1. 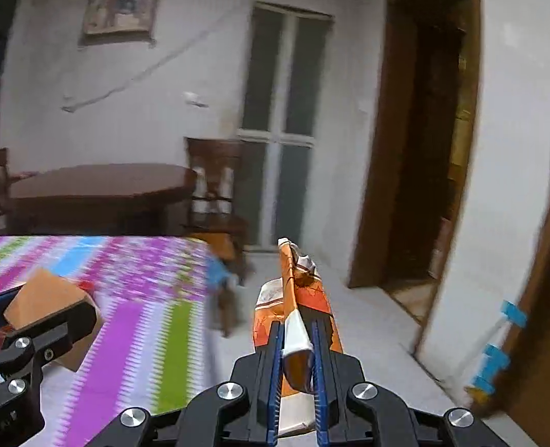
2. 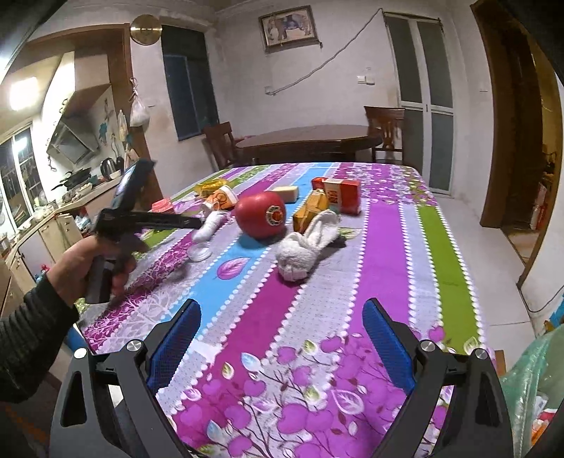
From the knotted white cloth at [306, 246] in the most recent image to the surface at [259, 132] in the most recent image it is 236cm.
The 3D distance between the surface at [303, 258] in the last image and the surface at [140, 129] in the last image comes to 162cm.
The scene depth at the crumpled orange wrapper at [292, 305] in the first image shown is 12cm.
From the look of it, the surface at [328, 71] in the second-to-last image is 231cm from the camera.
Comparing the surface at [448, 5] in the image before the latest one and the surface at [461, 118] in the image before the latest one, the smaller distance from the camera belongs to the surface at [448, 5] in the image before the latest one.
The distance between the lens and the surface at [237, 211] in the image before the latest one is 251cm.
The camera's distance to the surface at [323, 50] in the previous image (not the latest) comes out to 228cm.
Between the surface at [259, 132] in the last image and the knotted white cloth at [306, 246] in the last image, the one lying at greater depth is the surface at [259, 132] in the last image.
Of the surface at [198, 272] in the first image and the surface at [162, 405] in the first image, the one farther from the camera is the surface at [198, 272] in the first image.
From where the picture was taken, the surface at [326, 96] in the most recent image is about 179cm away.
